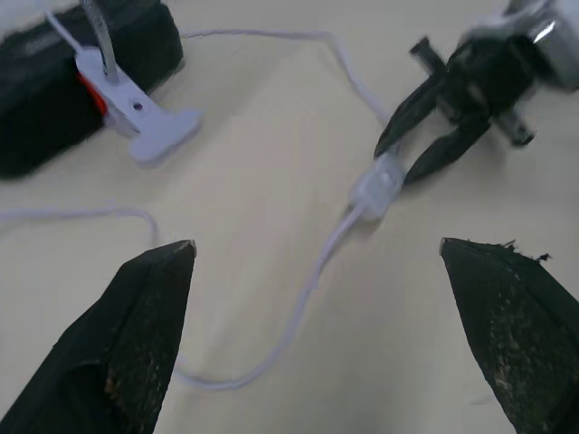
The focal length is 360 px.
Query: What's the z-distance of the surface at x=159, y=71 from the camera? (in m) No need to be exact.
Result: 0.37
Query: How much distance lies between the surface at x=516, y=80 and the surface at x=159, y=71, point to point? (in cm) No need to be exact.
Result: 32
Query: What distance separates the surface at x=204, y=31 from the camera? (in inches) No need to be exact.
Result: 17
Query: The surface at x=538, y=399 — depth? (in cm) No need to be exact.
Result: 6
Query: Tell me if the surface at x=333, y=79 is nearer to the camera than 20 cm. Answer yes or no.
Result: No
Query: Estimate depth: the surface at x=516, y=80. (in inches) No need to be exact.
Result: 9
